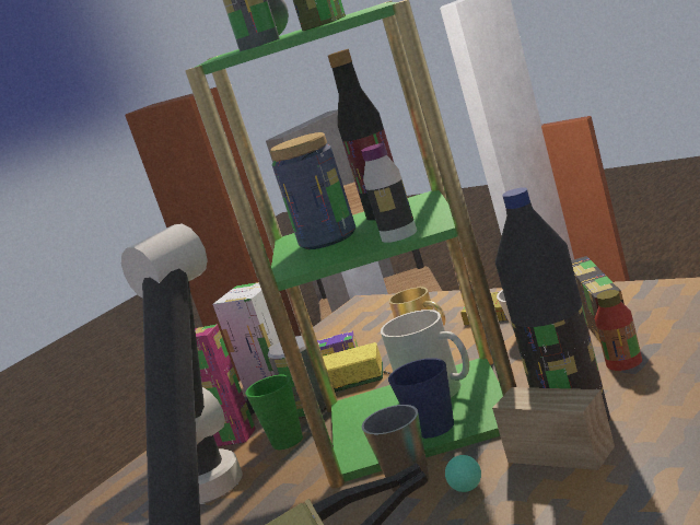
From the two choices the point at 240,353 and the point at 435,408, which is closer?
the point at 435,408

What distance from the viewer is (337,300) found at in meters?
2.730

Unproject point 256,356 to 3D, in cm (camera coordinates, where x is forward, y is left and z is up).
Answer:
(149.5, 14.9, -14.9)

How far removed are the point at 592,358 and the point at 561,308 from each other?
0.278 feet

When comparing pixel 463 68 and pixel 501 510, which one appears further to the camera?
pixel 463 68

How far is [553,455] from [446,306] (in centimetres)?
64.9

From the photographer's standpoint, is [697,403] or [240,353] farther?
[240,353]

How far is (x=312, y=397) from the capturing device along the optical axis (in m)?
1.180

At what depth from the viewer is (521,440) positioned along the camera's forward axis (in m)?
1.118

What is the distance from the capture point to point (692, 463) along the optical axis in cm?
102.6

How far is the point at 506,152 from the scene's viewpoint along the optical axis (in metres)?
2.884

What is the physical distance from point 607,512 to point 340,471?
362 mm

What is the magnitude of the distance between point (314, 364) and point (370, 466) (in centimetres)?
24.3

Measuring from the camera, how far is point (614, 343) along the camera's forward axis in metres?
1.272

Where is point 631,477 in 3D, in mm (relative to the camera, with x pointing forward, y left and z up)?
(1036, -312, -238)

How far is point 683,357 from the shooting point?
1265 millimetres

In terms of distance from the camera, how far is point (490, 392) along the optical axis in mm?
1313
